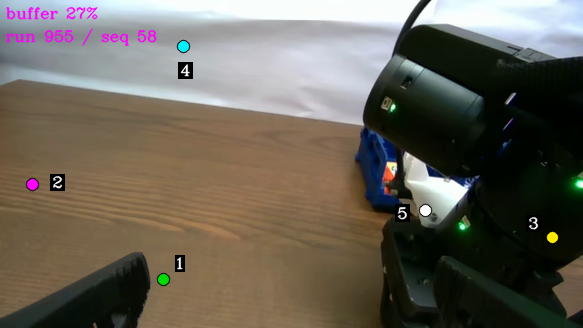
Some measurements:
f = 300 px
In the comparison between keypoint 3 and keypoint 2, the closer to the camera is keypoint 3.
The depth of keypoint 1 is 268 millimeters.
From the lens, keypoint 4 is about 553 millimeters away.
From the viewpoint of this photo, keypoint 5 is 218 millimeters away.
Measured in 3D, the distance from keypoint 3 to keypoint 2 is 480 millimeters.
